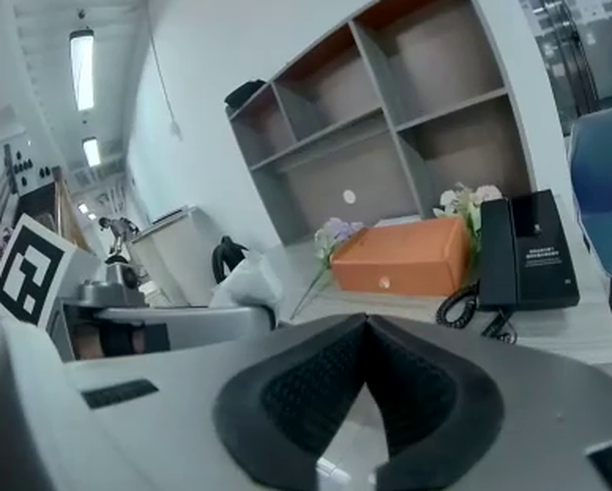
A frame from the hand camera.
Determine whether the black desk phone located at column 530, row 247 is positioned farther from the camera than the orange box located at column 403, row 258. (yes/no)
no
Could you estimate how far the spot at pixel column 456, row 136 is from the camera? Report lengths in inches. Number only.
18
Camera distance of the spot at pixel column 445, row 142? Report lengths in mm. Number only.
478
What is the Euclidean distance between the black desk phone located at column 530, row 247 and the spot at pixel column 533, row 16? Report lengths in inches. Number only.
130
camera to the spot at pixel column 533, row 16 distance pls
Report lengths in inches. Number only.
39
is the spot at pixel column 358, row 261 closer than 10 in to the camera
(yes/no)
no
